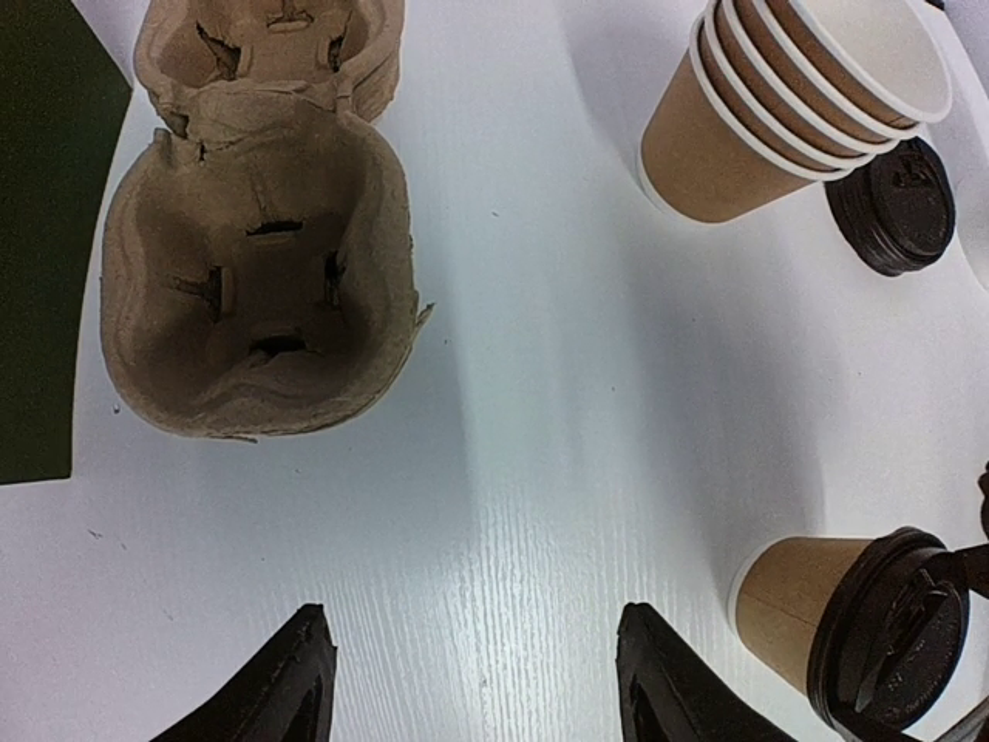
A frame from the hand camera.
To open up the sideways distance to the cup at pixel (x=708, y=169), should the arm shift left or right as seen by the wrist camera?
=> Left.
From the camera, which is not to the right of the other, the round black domed plastic lid at pixel (x=893, y=204) or the cup at pixel (x=708, y=169)?
=> The cup.
Does the round black domed plastic lid at pixel (x=893, y=204) come after or before the image centre in a right-to-left scan?
=> Before.
